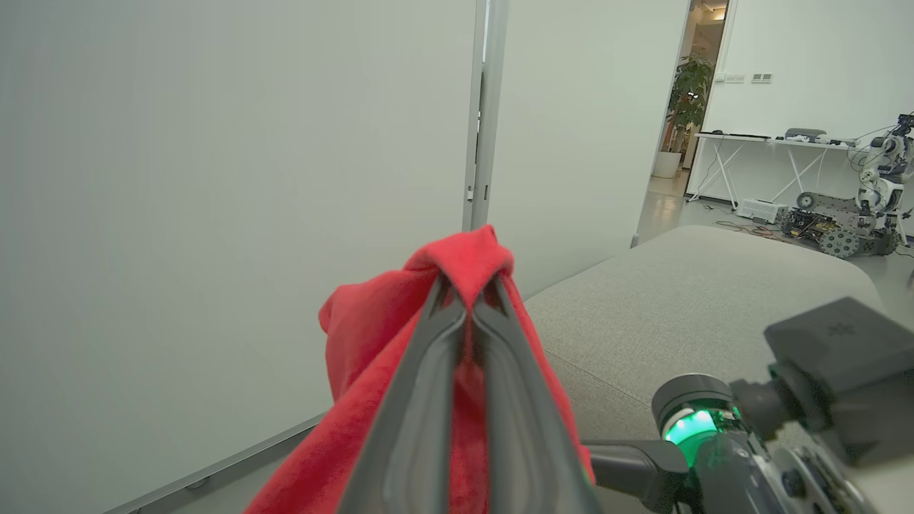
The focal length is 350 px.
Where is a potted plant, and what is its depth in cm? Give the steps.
Position in the image: (687, 106)
Opposite edges: (669, 177), (699, 56)
Size in the image = sqrt((699 - 669)^2 + (177 - 56)^2) = 125 px
True size ≈ 133.0 cm
Depth = focal length * true size / size in the image = 350 * 133.0 / 125 = 372.4 cm
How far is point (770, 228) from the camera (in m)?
3.07
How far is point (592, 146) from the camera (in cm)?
106.1
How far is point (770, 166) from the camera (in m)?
3.23
